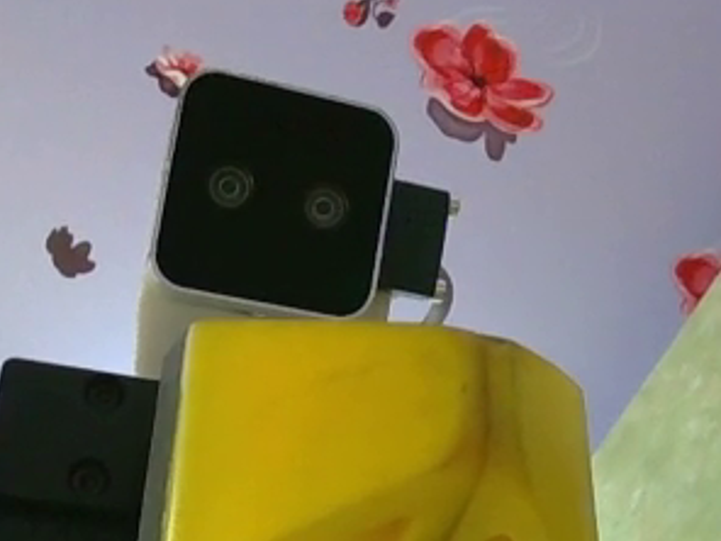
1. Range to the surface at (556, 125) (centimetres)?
about 75.3 centimeters
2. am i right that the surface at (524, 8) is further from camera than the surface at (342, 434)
yes
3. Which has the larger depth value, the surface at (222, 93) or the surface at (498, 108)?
the surface at (498, 108)
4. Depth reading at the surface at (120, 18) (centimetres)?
about 73.3 centimeters
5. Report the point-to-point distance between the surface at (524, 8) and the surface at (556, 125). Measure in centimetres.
about 9.4 centimeters
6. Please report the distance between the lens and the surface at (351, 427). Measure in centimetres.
about 8.7 centimeters
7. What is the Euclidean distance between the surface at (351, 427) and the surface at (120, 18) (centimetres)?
about 70.2 centimeters
